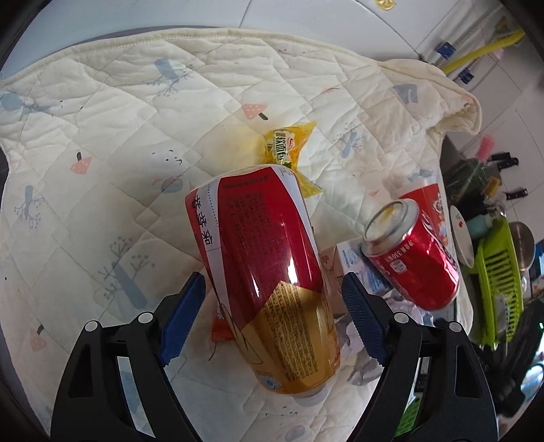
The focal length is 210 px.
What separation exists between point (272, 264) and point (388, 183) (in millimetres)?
320

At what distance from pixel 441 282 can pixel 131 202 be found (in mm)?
283

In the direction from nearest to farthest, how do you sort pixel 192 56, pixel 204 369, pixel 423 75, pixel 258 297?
1. pixel 258 297
2. pixel 204 369
3. pixel 192 56
4. pixel 423 75

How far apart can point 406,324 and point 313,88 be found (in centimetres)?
28.3

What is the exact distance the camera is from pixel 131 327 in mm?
61

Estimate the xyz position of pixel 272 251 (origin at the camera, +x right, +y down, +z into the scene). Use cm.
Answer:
(-0.1, 1.5, 9.7)

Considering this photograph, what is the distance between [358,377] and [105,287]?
0.260m

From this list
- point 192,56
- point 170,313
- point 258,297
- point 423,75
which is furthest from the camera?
point 423,75

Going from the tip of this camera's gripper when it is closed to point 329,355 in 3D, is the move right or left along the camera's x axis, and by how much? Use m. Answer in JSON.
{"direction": "right", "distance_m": 0.035}

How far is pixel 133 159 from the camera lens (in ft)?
0.555

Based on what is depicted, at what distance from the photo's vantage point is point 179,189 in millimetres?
182

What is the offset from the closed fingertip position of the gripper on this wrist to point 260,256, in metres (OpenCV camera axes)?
(-0.006, -0.018, -0.035)

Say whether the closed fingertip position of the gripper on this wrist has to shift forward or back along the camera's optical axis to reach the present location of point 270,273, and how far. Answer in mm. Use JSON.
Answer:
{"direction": "back", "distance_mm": 34}

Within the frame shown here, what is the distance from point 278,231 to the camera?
0.098 metres

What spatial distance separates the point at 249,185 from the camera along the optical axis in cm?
9.7

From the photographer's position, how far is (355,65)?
231 mm

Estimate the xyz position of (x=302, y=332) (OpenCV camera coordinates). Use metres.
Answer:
(0.015, 0.060, 0.100)

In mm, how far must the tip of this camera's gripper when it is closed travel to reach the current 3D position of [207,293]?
64

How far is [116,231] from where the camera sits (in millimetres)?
142

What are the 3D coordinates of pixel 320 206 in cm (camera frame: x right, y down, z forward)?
(5.5, -1.6, 24.3)

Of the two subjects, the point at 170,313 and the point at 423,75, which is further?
the point at 423,75

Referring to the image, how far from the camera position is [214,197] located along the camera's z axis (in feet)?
0.311

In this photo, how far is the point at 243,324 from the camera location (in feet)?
0.323

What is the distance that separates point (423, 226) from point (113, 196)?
0.265m

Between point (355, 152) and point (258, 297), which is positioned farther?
point (355, 152)

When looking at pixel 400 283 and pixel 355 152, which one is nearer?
pixel 400 283

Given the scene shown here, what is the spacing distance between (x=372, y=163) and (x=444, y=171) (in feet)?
1.393
